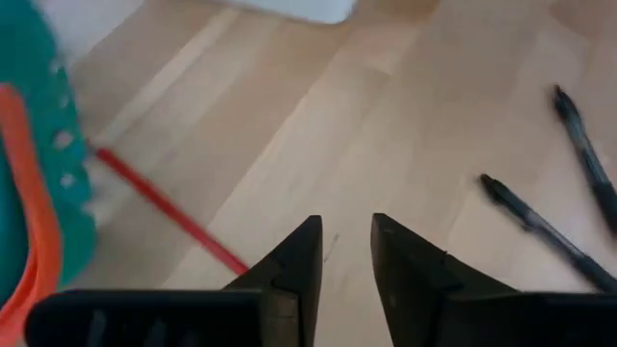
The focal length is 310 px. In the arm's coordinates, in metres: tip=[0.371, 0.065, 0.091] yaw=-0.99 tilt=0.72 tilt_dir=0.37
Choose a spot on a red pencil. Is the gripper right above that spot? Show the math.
Red pencil: at (166, 209)
Spot straight below the gripper: (300, 258)
Offset right in the picture ~ -0.085 m
Offset up in the picture ~ 0.029 m
Picture right, in the arm's axes = (cos(yaw), sin(yaw)) = (cos(-0.99), sin(-0.99)) = (0.549, -0.836)
Picture up, in the arm's axes = (-sin(yaw), cos(yaw)) = (0.836, 0.549)
Move = offset right * picture right + offset up * picture up = -0.085 * (0.549, -0.836) + 0.029 * (0.836, 0.549) = (-0.022, 0.087) m
New position = tip + move = (0.371, 0.065) + (-0.022, 0.087) = (0.349, 0.152) m
Distance to move = sqrt((-0.022)**2 + 0.087**2) = 0.090 m
Lined up (within 0.02 m)? 0.090 >= 0.02, so no
